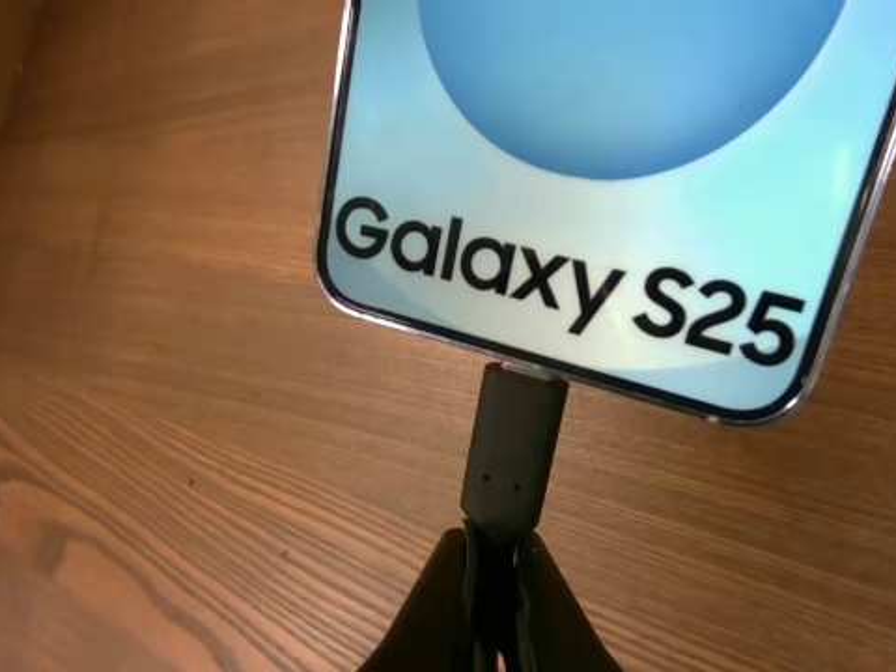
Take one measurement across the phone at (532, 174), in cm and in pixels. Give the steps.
Actual span ~ 6.8 cm
Opposite edges: (332, 150), (871, 215)
Apparent span = sqrt((871 - 332)**2 + (215 - 150)**2) = 543 px
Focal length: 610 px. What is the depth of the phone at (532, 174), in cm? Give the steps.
Depth = focal length * actual span / apparent span = 610 * 6.8 / 543 = 7.6 cm
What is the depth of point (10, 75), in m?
0.686
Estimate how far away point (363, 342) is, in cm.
37.3
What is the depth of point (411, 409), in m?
0.347
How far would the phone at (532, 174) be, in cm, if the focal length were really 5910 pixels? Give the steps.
Depth = focal length * actual span / apparent span = 5910 * 6.8 / 543 = 74.0 cm
